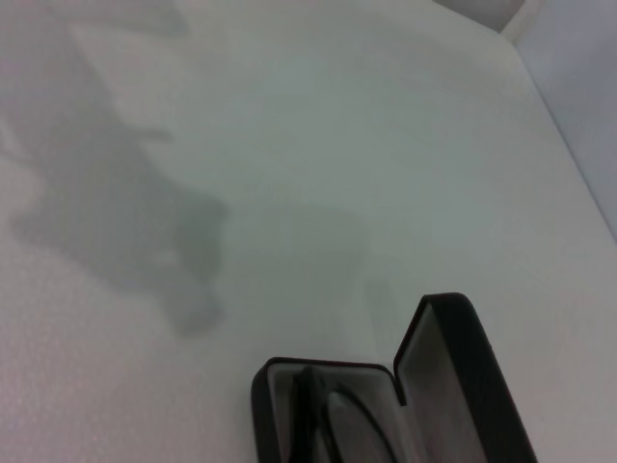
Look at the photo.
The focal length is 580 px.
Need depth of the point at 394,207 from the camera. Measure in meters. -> 0.352m
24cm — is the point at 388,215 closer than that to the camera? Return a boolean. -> false
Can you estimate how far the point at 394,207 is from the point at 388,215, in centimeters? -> 1.1cm
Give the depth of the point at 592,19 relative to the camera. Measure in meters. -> 0.549m
